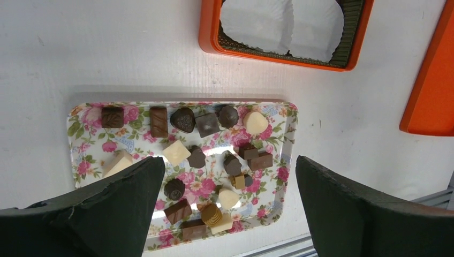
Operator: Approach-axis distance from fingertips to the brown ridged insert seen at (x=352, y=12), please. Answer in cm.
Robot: 23.6
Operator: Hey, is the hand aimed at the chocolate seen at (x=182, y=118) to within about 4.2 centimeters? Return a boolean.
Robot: False
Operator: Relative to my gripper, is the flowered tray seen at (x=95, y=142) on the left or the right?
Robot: left
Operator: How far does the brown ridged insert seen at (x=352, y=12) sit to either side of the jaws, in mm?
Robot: 163 right
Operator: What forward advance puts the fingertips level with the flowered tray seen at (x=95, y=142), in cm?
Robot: 8.1
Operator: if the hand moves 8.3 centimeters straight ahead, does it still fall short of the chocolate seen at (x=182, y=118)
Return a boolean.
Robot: True
